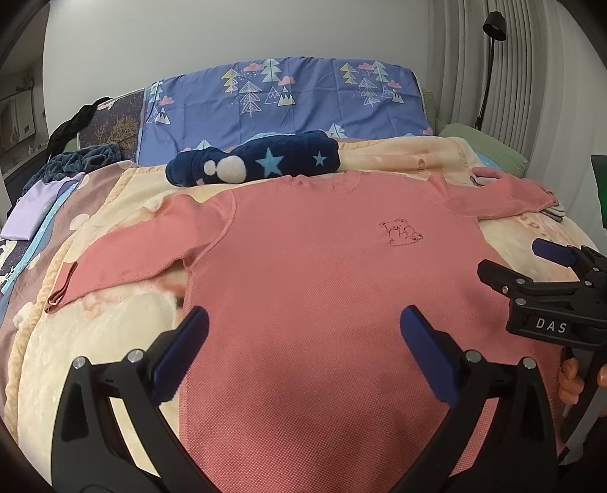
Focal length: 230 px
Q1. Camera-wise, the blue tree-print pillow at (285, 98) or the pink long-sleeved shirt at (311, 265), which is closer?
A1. The pink long-sleeved shirt is closer to the camera.

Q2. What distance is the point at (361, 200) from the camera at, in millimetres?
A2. 348 mm.

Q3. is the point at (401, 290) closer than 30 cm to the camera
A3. yep

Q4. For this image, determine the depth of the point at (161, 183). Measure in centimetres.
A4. Maybe 50.6 cm.

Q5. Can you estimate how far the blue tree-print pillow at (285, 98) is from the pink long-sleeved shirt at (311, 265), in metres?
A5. Estimated: 0.971 m.

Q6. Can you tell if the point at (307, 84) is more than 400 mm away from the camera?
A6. yep

